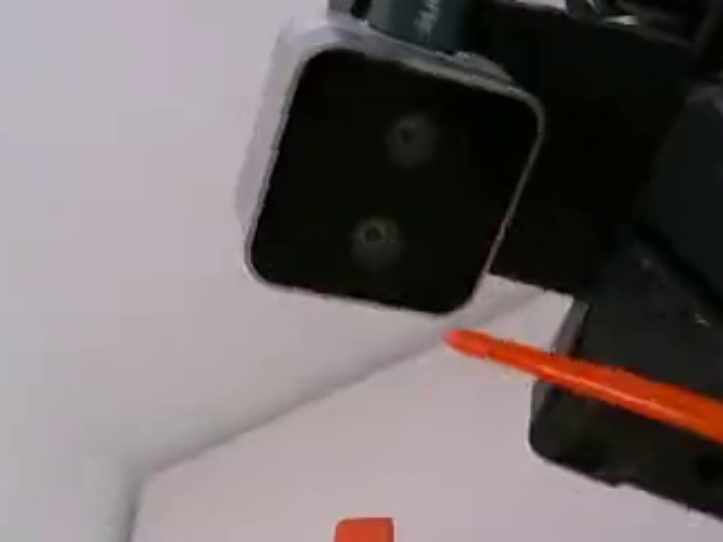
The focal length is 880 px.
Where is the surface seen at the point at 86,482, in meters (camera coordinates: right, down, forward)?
(-0.277, 0.213, 0.874)

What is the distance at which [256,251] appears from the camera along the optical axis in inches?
5.54

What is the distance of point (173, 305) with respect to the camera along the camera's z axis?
0.925 m

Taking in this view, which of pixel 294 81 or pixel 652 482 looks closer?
pixel 294 81

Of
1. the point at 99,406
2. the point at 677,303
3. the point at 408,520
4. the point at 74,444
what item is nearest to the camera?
the point at 677,303

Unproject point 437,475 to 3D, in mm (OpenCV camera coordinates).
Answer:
(67, 179, 754)

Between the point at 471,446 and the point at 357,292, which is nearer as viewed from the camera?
the point at 357,292

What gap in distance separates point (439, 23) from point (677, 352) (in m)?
0.061

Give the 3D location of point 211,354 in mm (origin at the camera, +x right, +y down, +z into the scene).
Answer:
(-162, 92, 949)

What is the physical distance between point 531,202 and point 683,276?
4.4 centimetres

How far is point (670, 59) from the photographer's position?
15.2 cm

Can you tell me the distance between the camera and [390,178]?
13.9 centimetres

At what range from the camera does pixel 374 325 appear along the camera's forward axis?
3.151 ft

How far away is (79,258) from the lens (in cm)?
89.5

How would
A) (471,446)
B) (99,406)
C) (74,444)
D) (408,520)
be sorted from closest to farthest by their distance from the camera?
(408,520) < (471,446) < (74,444) < (99,406)

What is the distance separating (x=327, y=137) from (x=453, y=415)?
72.4 cm

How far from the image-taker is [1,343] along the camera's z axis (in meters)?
0.844

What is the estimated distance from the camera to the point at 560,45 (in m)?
0.150

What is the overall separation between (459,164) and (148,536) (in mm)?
813

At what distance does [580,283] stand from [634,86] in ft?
0.125

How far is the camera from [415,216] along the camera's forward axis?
0.468 feet

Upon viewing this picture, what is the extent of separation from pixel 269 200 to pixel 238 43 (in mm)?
746

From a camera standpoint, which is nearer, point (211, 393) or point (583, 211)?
point (583, 211)
